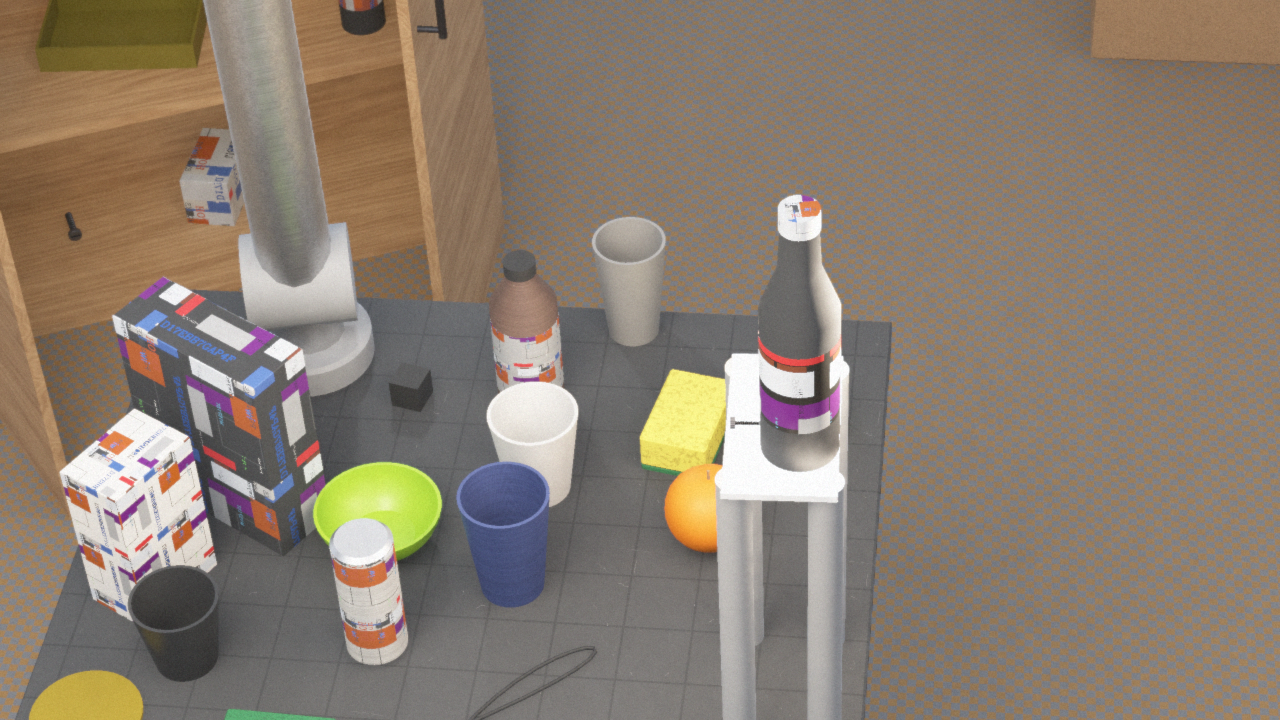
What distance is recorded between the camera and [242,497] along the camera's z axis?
2.408m

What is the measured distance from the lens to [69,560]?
11.251 ft

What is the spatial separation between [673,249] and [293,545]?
1.472m

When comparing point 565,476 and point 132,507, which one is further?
point 565,476

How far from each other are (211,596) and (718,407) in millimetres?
494

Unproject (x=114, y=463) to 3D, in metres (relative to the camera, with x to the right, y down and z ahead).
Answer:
(-0.443, 0.087, 2.291)

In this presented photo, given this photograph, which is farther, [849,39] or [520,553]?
[849,39]

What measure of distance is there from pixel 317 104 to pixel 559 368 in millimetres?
1564

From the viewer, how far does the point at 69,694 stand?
7.586ft

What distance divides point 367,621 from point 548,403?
0.939ft

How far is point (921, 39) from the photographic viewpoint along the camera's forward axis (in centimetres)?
415.9

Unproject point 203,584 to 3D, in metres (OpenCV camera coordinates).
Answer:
(-0.372, 0.191, 2.317)

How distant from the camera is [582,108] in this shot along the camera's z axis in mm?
4068

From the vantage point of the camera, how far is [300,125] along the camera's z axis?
2.357m

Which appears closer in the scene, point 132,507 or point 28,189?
point 132,507

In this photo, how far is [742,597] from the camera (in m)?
2.102

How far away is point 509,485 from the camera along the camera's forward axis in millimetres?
2354
